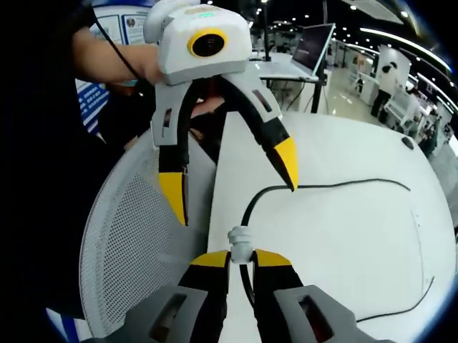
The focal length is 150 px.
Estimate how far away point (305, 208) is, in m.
0.27
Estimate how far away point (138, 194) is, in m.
0.20
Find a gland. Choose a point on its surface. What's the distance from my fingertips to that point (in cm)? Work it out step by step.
Where the fingertips would meet: at (240, 246), depth ≈ 12.5 cm
Gland: at (240, 242), depth ≈ 11.5 cm
Forward = object depth - fingertip depth = 11.5 - 12.5 = -1.0 cm
Right of the fingertips ≈ 0.0 cm
Down from the fingertips ≈ -0.9 cm
Straight-line distance = sqrt(forward^2 + right^2 + down^2) = sqrt((-1.0)^2 + 0.0^2 + (-0.9)^2) = 1.3 cm
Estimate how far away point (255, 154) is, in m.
0.37
